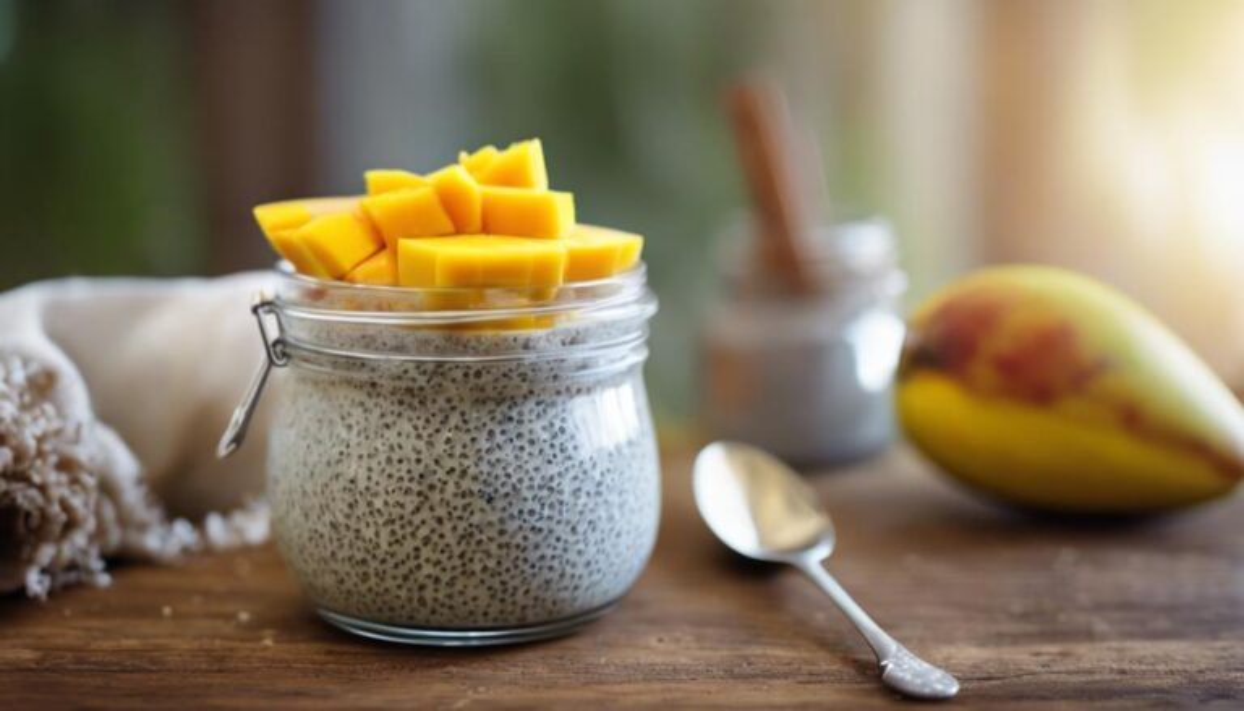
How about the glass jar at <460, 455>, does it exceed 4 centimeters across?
yes
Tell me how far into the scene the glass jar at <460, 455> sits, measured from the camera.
42.0 centimeters
